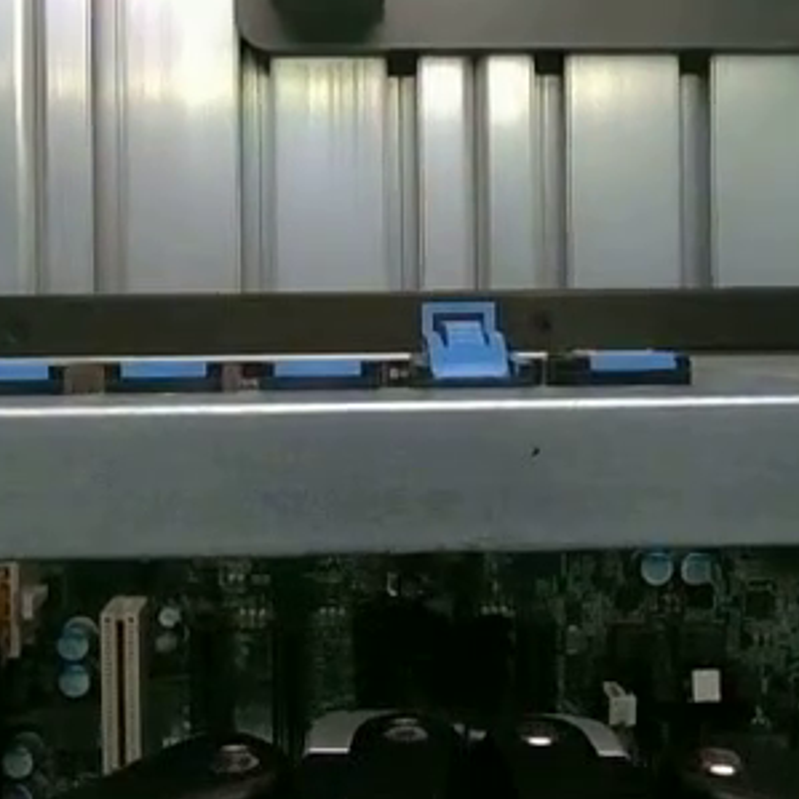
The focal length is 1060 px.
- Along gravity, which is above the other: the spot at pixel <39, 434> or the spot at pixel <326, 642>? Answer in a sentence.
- Of the spot at pixel <39, 434> and the spot at pixel <326, 642>, the spot at pixel <39, 434> is higher.
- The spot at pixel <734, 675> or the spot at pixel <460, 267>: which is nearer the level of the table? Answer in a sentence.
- The one that's lower is the spot at pixel <460, 267>.
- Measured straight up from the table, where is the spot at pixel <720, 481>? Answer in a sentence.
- The spot at pixel <720, 481> is 16.8cm above the table.
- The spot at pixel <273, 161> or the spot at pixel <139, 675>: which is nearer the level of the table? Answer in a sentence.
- Of the spot at pixel <273, 161> and the spot at pixel <139, 675>, the spot at pixel <273, 161> is lower.
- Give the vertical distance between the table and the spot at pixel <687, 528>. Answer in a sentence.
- The spot at pixel <687, 528> is 16.8cm above the table.
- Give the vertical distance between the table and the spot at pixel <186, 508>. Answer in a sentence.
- The spot at pixel <186, 508> is 16.8cm above the table.
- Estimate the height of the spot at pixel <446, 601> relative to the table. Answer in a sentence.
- Measured up from the table, the spot at pixel <446, 601> is at 1.6cm.
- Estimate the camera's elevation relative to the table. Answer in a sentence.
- The lens's height over the table is 28.5cm.
